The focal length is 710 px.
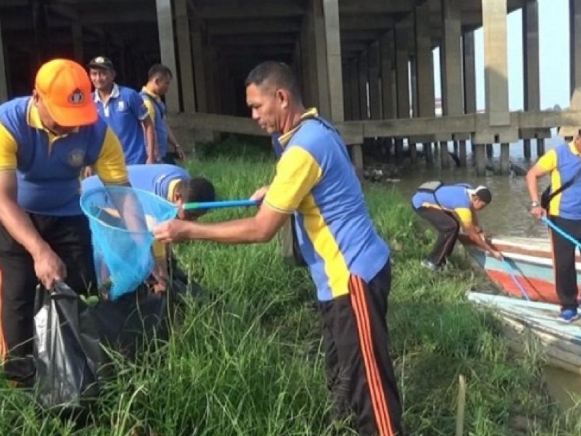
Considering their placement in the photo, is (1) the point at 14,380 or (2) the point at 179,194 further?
(2) the point at 179,194

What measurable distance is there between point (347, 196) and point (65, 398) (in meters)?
1.27

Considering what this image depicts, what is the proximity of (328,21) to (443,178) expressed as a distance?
616cm

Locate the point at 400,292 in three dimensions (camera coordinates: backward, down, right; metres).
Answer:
(-5.74, 0.60, 0.89)

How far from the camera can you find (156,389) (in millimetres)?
2853

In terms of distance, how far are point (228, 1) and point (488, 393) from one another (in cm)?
2066

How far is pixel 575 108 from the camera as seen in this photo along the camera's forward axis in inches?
898

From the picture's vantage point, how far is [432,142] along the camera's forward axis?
24551 mm

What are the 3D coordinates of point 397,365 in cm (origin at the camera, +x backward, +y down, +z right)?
(-415, 86, 63)

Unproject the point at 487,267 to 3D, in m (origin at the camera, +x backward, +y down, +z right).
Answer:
(-7.85, 0.55, 2.20)

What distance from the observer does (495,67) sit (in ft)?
56.9

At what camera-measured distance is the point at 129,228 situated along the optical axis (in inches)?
116

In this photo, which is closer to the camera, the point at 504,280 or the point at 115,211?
the point at 115,211

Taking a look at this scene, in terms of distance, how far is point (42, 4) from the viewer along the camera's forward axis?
20204 millimetres

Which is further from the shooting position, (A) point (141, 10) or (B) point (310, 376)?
(A) point (141, 10)

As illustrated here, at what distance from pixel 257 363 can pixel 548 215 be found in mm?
3961

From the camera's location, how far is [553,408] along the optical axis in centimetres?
400

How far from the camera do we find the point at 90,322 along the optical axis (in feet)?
9.02

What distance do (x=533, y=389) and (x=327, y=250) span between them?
231cm

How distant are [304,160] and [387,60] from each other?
31985mm

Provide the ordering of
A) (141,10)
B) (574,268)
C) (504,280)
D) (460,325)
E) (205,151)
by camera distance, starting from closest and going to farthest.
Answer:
(460,325) < (574,268) < (504,280) < (205,151) < (141,10)

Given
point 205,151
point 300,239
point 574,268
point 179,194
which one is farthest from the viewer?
point 205,151

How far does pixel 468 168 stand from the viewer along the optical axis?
23.0 metres
